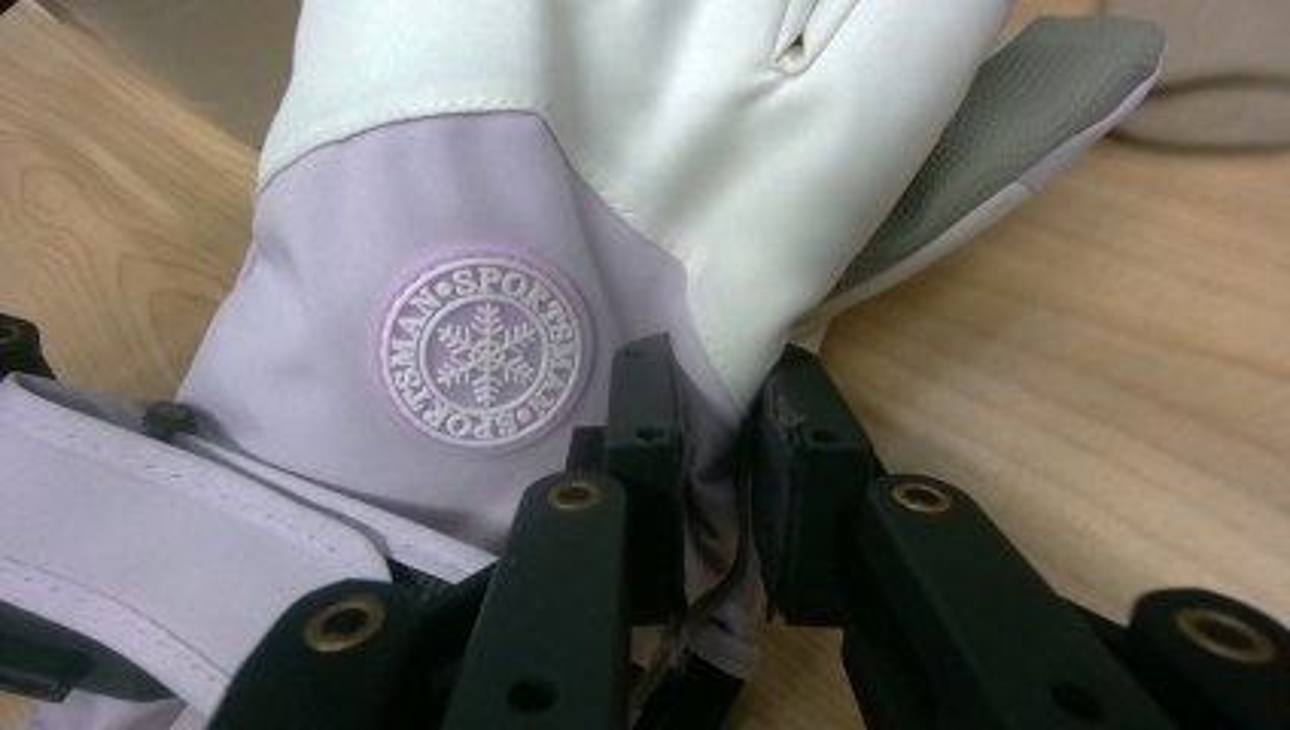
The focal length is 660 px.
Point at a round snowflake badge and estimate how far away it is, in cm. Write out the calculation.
Position in the image: (485, 348)
Edges: (378, 351), (582, 351)
Size in pixels = 582 - 378 = 204 px
Physical size ~ 2.8 cm
Depth = focal length * physical size / size in pixels = 660 * 2.8 / 204 = 9.1 cm
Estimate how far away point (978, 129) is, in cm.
10.2
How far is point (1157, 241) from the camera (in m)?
0.134
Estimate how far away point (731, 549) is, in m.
0.095
